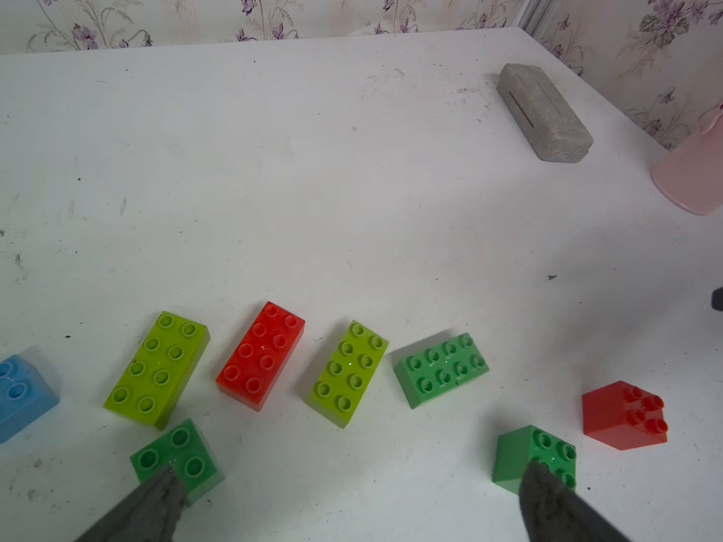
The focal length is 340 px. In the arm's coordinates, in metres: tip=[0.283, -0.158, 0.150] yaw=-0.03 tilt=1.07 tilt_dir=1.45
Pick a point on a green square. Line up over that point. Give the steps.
Green square: pixel (525, 447)
Spot straight below the gripper: (312, 511)
Offset right in the picture: about 0.132 m
Offset up in the picture: about 0.033 m
Picture right, in the arm's axes = (cos(yaw), sin(yaw)) = (cos(-0.03), sin(-0.03)) = (1.000, -0.030)
Picture up, in the arm's axes = (-sin(yaw), cos(yaw)) = (0.030, 1.000)
Move = offset right * picture right + offset up * picture up = 0.132 * (1.000, -0.030) + 0.033 * (0.030, 1.000) = (0.133, 0.029) m
Goal = tip + move = (0.283, -0.158) + (0.133, 0.029) = (0.416, -0.129) m
Distance to move = sqrt(0.133^2 + 0.029^2) = 0.136 m
Lined up before moving (within 0.02 m)? 0.136 >= 0.02, so no
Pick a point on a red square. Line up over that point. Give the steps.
Red square: pixel (623, 410)
Spot straight below the gripper: (312, 511)
Offset right in the picture: about 0.216 m
Offset up in the picture: about 0.058 m
Picture right, in the arm's axes = (cos(yaw), sin(yaw)) = (cos(-0.03), sin(-0.03)) = (1.000, -0.030)
Picture up, in the arm's axes = (-sin(yaw), cos(yaw)) = (0.030, 1.000)
Move = offset right * picture right + offset up * picture up = 0.216 * (1.000, -0.030) + 0.058 * (0.030, 1.000) = (0.218, 0.052) m
Goal = tip + move = (0.283, -0.158) + (0.218, 0.052) = (0.501, -0.106) m
Distance to move = sqrt(0.218^2 + 0.052^2) = 0.224 m
Lined up before moving (within 0.02 m)? 0.224 >= 0.02, so no
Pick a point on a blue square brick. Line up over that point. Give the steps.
Blue square brick: pixel (2, 402)
Spot straight below the gripper: (312, 511)
Offset right in the picture: about -0.176 m
Offset up in the picture: about 0.045 m
Picture right, in the arm's axes = (cos(yaw), sin(yaw)) = (cos(-0.03), sin(-0.03)) = (1.000, -0.030)
Picture up, in the arm's axes = (-sin(yaw), cos(yaw)) = (0.030, 1.000)
Move = offset right * picture right + offset up * picture up = -0.176 * (1.000, -0.030) + 0.045 * (0.030, 1.000) = (-0.175, 0.050) m
Goal = tip + move = (0.283, -0.158) + (-0.175, 0.050) = (0.108, -0.108) m
Distance to move = sqrt((-0.175)^2 + 0.050^2) = 0.182 m
Lined up before moving (within 0.02 m)? 0.182 >= 0.02, so no
